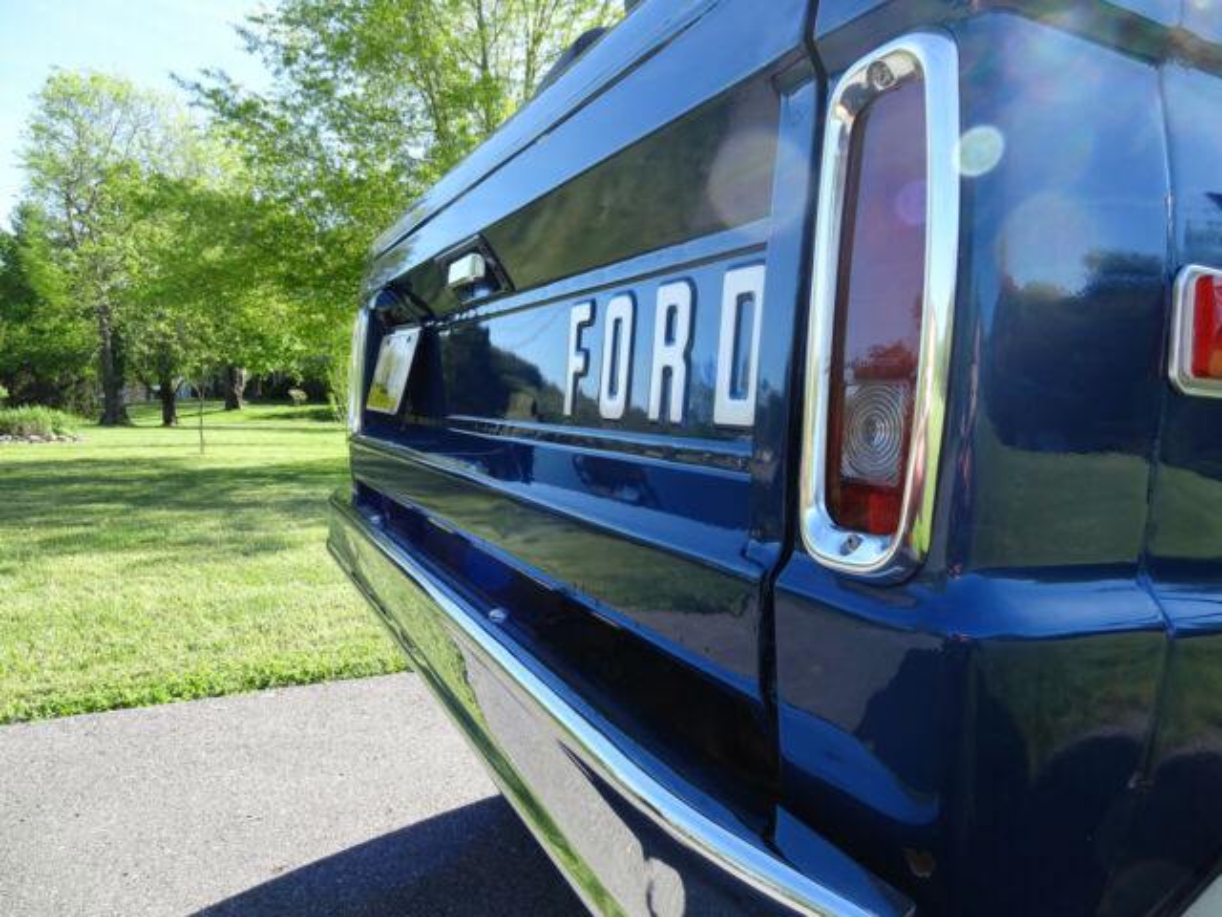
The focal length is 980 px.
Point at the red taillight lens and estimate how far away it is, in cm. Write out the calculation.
Pixel: (877, 316)
Endpoints: (862, 530), (900, 86)
Apparent size = sqrt((900 - 862)^2 + (530 - 86)^2) = 446 px
Real size: about 25.0 cm
Depth = focal length * real size / apparent size = 980 * 25.0 / 446 = 54.9 cm
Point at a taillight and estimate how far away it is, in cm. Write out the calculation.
Pixel: (883, 310)
Endpoints: (863, 574), (902, 39)
Apparent size = sqrt((902 - 863)^2 + (574 - 39)^2) = 536 px
Real size: about 29.9 cm
Depth = focal length * real size / apparent size = 980 * 29.9 / 536 = 54.7 cm
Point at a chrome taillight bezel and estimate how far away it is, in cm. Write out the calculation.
Pixel: (934, 319)
Endpoints: (865, 575), (907, 37)
Apparent size = sqrt((907 - 865)^2 + (575 - 37)^2) = 540 px
Real size: about 28.6 cm
Depth = focal length * real size / apparent size = 980 * 28.6 / 540 = 51.9 cm
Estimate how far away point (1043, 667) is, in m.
0.50
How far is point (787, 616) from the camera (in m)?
0.59
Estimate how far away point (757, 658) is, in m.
0.64
